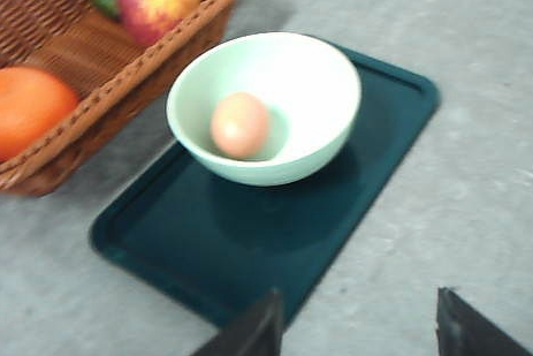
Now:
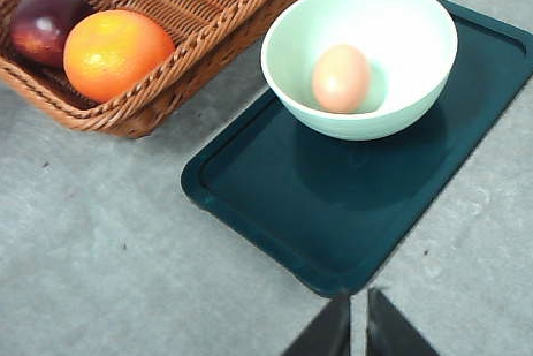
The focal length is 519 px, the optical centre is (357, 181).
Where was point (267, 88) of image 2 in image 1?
[176, 138]
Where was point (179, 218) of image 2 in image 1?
[87, 277]
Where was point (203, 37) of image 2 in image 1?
[107, 91]
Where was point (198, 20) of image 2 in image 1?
[103, 73]
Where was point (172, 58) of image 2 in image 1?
[74, 114]
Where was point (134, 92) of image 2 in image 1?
[34, 150]
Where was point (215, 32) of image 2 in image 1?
[120, 86]
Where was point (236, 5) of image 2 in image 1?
[140, 59]
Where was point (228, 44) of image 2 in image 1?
[134, 97]
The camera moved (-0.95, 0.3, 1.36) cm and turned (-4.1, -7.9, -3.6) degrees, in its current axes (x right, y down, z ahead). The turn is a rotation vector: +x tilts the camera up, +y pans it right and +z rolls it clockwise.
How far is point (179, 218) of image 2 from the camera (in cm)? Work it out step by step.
Same point in image 1: (87, 277)
Lens distortion: small
Without the rotation = (87, 277) rotated by (4.1, 7.9, 3.6) degrees = (170, 221)
Parallax in x = 170 − 179 = -9 px, too small to triangulate
Estimated depth ≈ 36.5 cm
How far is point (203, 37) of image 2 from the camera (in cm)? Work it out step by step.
Same point in image 1: (107, 91)
Lens distortion: small
Without the rotation = (107, 91) rotated by (4.1, 7.9, 3.6) degrees = (194, 45)
Parallax in x = 194 − 203 = -9 px, too small to triangulate
Estimated depth ≈ 37.1 cm
